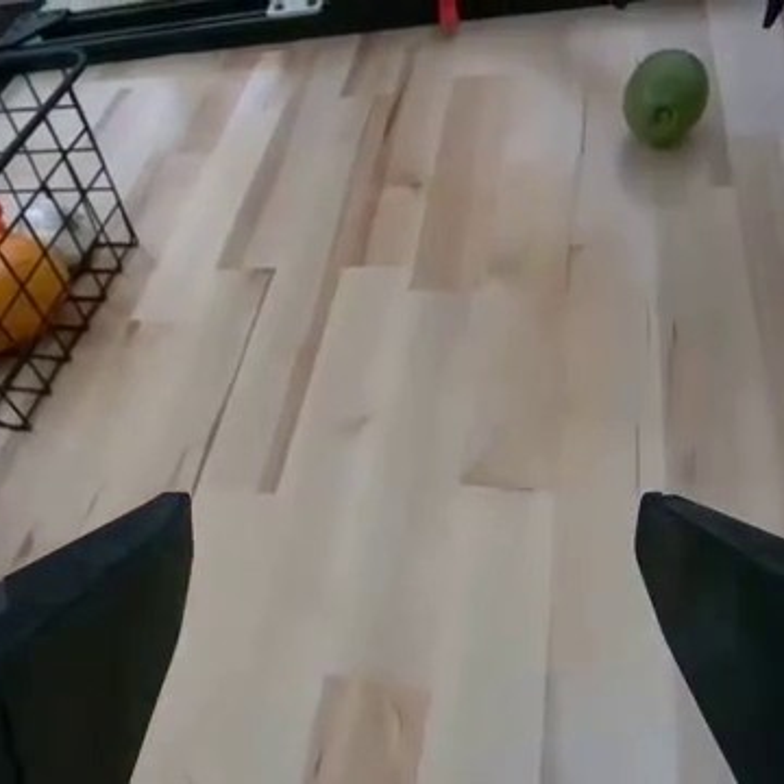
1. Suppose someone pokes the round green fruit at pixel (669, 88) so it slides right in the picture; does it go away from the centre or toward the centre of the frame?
Away from the centre
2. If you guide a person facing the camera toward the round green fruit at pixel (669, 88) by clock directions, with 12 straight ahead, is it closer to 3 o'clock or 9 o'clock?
9 o'clock
